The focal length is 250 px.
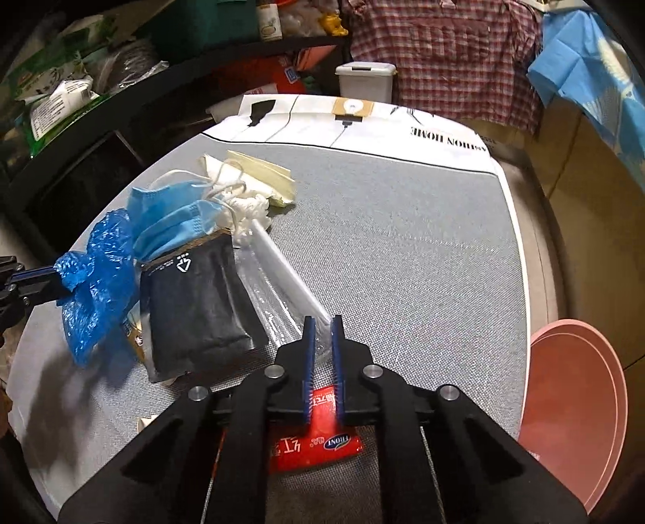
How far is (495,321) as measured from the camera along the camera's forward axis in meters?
0.12

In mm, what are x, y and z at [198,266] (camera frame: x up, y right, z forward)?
(-1, -76, 138)

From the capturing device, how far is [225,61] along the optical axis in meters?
0.33

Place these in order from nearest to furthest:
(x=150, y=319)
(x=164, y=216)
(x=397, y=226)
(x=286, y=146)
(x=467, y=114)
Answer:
(x=150, y=319)
(x=164, y=216)
(x=397, y=226)
(x=286, y=146)
(x=467, y=114)

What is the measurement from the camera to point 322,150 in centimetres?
27.4

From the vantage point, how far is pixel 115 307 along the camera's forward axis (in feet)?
0.33

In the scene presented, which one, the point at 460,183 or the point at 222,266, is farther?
the point at 460,183

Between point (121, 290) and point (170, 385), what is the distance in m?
0.07

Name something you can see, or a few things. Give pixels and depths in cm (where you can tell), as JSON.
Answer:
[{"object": "cream paper bag", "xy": [262, 169], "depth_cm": 19.5}, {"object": "black pouch", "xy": [194, 298], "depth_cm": 12.5}, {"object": "pink bin", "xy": [577, 403]}, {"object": "red carton", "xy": [315, 448], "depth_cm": 8.2}, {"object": "white tube", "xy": [282, 270], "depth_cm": 14.7}]

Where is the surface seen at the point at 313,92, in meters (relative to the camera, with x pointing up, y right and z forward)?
(0.669, -0.034, 0.794)

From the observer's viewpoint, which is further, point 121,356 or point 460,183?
point 460,183

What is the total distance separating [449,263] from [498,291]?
0.04 metres

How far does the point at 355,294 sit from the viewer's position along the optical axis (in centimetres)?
15.3

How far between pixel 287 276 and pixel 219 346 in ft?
0.18

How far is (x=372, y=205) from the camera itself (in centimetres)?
20.4

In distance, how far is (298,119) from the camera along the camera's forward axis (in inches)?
13.05

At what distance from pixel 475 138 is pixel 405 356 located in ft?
1.06

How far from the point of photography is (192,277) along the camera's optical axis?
133 mm
